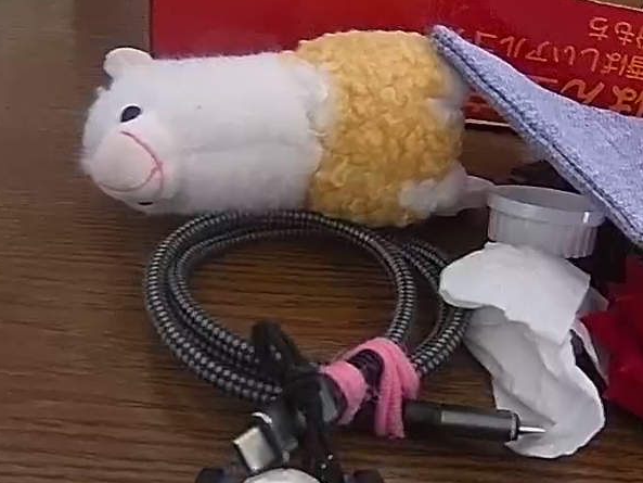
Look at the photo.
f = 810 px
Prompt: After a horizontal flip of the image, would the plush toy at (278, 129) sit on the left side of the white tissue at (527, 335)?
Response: No

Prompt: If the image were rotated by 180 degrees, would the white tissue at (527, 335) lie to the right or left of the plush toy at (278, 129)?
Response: Left

